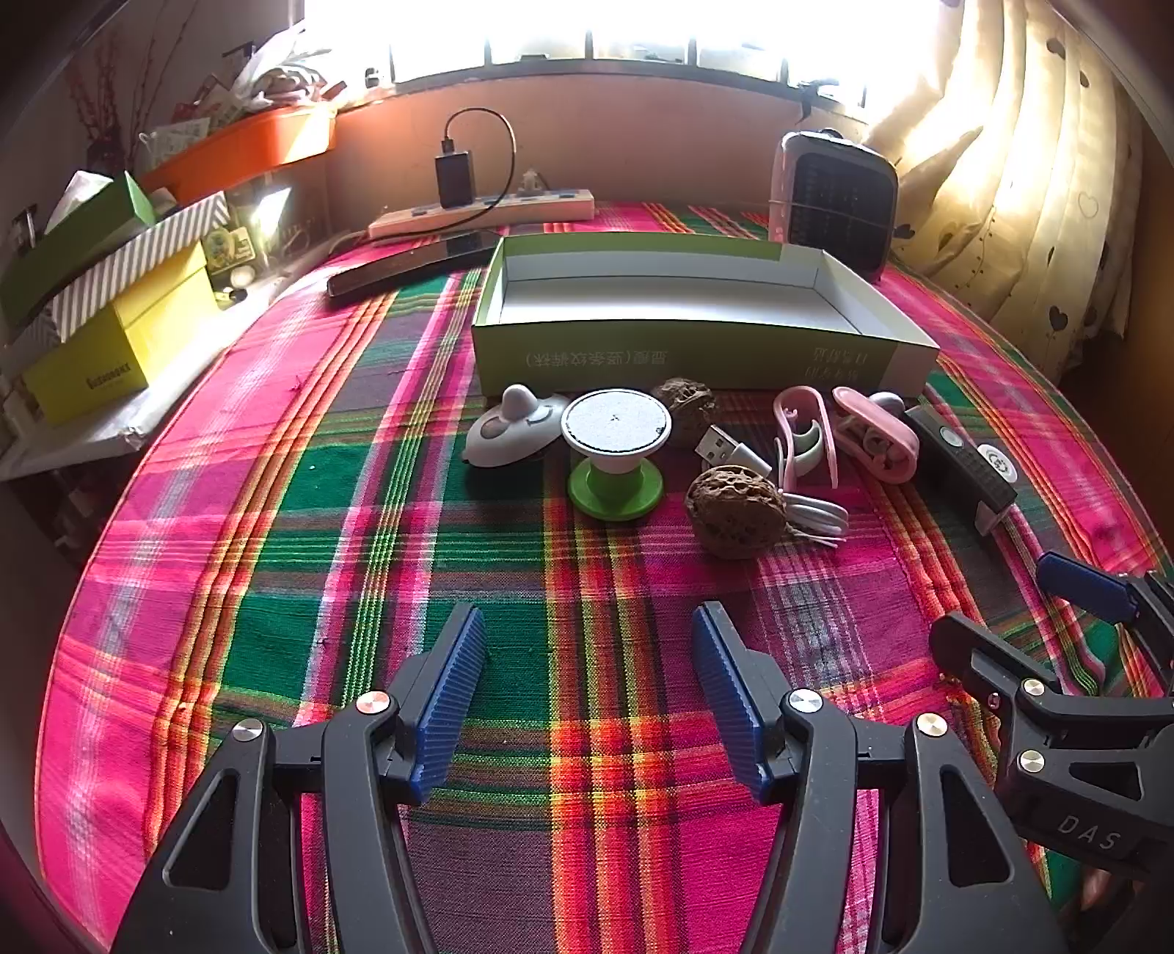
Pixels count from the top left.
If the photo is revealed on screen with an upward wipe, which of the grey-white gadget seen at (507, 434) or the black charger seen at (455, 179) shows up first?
the grey-white gadget
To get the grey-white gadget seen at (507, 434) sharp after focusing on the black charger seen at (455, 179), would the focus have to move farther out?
no
